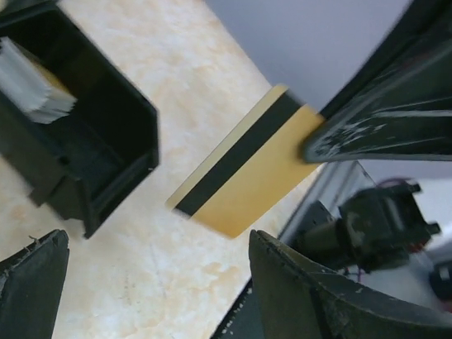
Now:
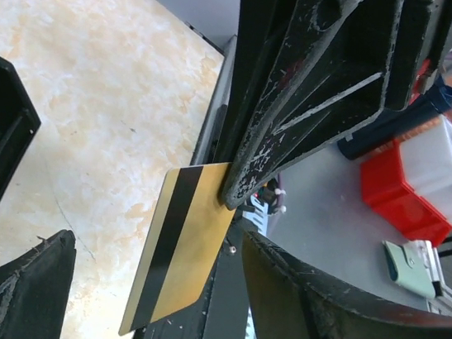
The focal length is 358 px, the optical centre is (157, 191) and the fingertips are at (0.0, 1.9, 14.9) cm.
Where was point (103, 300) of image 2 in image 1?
[162, 336]
